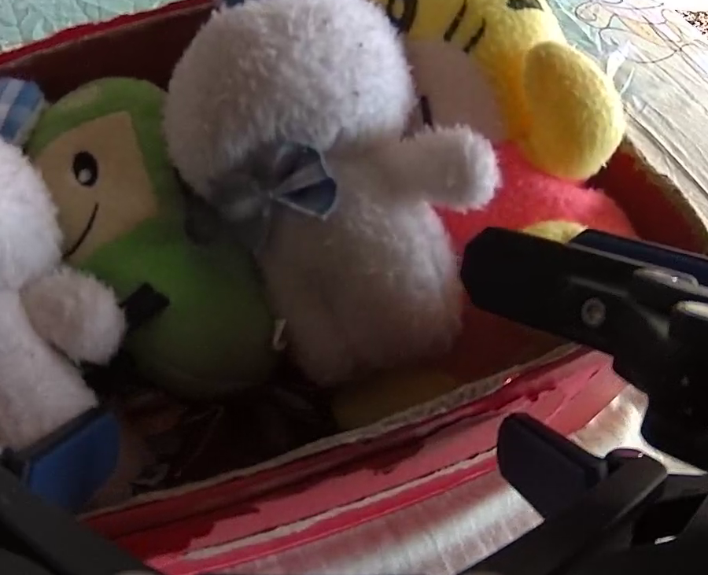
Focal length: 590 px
What's the depth of the spot at pixel column 155, row 304 in this frame?
A. 33.3 cm
B. 8.8 cm
C. 17.1 cm
D. 4.5 cm
C
Camera-wise, the spot at pixel column 602, row 23 or the spot at pixel column 0, row 106, which is closer?
A. the spot at pixel column 602, row 23
B. the spot at pixel column 0, row 106
B
What's the z-distance of the spot at pixel column 493, row 250 from the camera?
A. 26.0 cm
B. 12.2 cm
C. 55.5 cm
D. 118.4 cm
B
How far back from the lens is the spot at pixel column 223, row 528?
A. 30.2 cm
B. 19.7 cm
C. 12.8 cm
D. 46.4 cm
C
Camera-to-spot at pixel column 8, row 495 range?
A. 3.4 cm
B. 1.6 cm
C. 15.5 cm
D. 7.3 cm
D
does the camera sit more than 7 cm from the spot at pixel column 492, row 385
A. No
B. Yes
B
How distant is the spot at pixel column 0, row 106 from the spot at pixel column 155, row 304?
A. 10.1 cm
B. 20.4 cm
A
